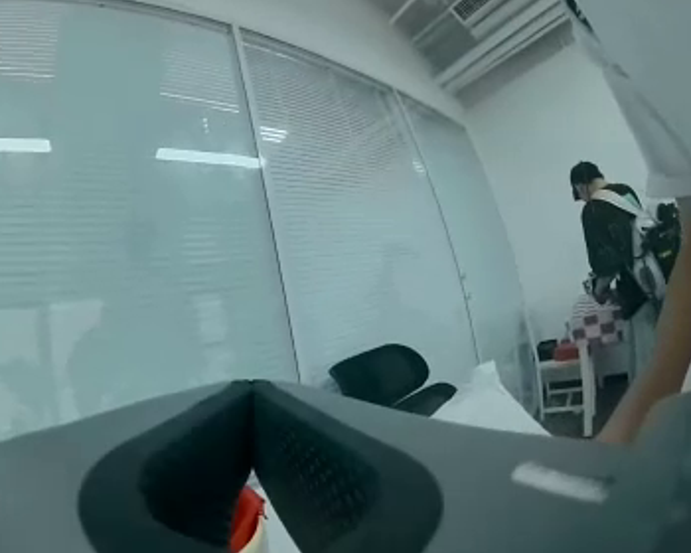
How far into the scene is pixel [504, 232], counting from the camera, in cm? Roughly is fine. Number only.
246
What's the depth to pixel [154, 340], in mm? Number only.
581
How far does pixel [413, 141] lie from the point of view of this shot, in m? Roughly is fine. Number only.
1.70
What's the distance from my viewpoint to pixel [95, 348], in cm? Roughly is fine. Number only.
48
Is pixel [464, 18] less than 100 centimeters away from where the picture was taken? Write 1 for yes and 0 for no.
0
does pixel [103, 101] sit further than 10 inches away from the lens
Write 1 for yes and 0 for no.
1
